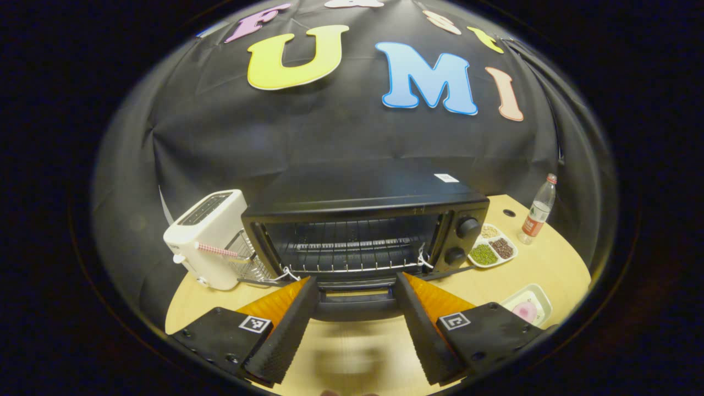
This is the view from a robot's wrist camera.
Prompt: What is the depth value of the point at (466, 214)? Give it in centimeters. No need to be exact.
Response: 20 centimetres

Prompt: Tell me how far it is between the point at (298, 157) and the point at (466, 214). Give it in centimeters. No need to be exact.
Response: 45 centimetres

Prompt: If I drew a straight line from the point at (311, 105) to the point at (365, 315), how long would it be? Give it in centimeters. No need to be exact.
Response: 52 centimetres

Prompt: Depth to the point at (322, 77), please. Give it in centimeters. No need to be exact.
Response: 36 centimetres

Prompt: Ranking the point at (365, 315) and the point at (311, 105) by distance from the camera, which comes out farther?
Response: The point at (311, 105)

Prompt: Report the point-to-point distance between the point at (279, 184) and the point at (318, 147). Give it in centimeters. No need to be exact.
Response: 24 centimetres

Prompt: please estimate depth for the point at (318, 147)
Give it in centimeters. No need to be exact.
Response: 47 centimetres

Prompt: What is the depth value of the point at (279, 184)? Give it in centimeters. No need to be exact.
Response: 29 centimetres

